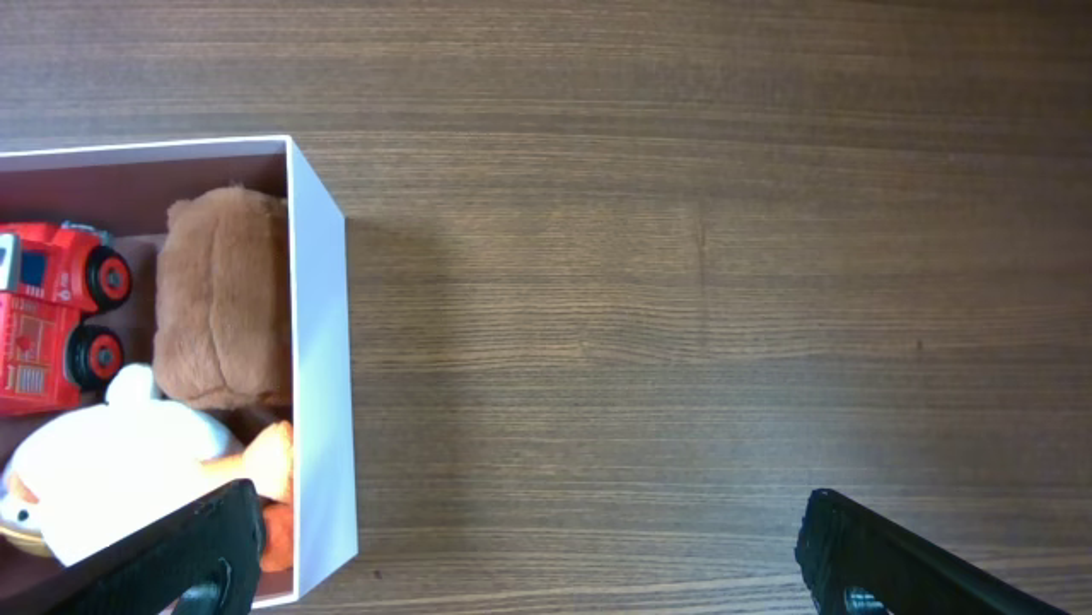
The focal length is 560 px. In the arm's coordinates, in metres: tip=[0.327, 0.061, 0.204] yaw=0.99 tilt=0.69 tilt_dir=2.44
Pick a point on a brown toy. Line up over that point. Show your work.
Brown toy: pixel (222, 364)
Spot straight below the gripper: (504, 470)
Error right in the picture ≈ -0.122 m
Error up in the picture ≈ 0.044 m
Picture right, in the arm's axes = (cos(yaw), sin(yaw)) = (cos(0.99), sin(0.99)) = (0.549, 0.836)
Picture up, in the arm's axes = (-sin(yaw), cos(yaw)) = (-0.836, 0.549)
Move = error right · picture right + error up · picture up = -0.122 · (0.549, 0.836) + 0.044 · (-0.836, 0.549) = (-0.104, -0.078) m
New position = tip + move = (0.327, 0.061) + (-0.104, -0.078) = (0.223, -0.017) m
Length of the move = √((-0.104)² + (-0.078)²) = 0.130 m
Lined up already (within 0.02 m)? 0.130 ≥ 0.02, so no
